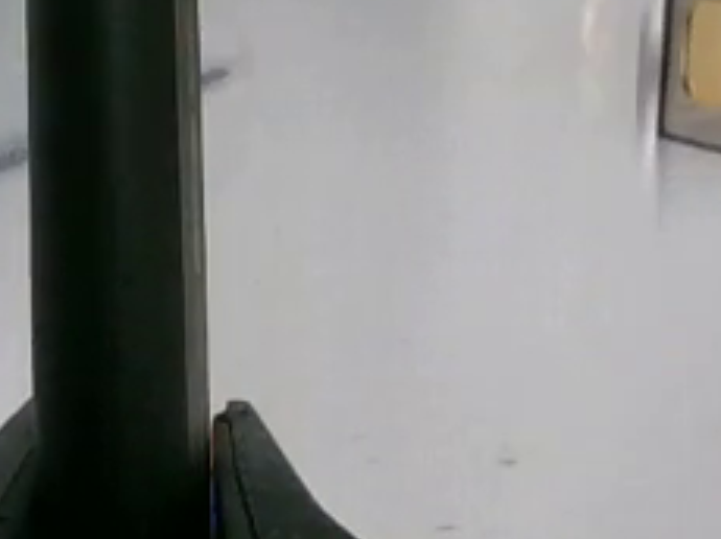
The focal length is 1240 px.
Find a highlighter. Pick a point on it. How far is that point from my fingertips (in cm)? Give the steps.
Where the fingertips would meet: at (138, 425), depth ≈ 14.9 cm
Highlighter: at (114, 39), depth ≈ 10.4 cm
Ahead = object depth - fingertip depth = 10.4 - 14.9 = -4.5 cm
Right of the fingertips ≈ 0.0 cm
Down from the fingertips ≈ -3.8 cm
Distance = √(ahead² + right² + down²) = √((-4.5)² + 0.0² + (-3.8)²) = 5.9 cm
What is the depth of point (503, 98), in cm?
44.1
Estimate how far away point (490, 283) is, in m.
0.462
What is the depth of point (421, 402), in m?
0.461
